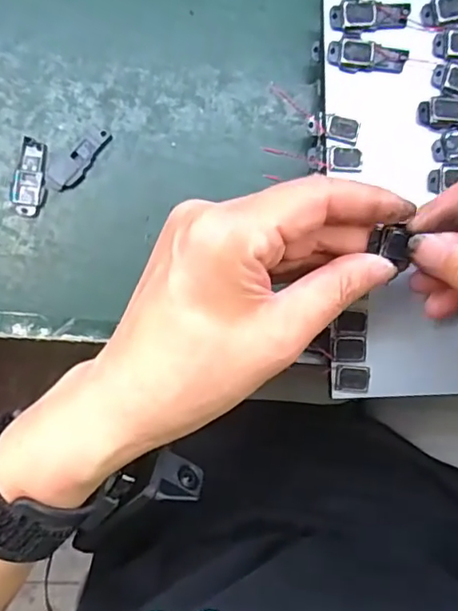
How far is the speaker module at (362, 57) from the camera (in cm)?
28.5
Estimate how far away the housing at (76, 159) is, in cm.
30.0
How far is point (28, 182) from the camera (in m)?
0.29
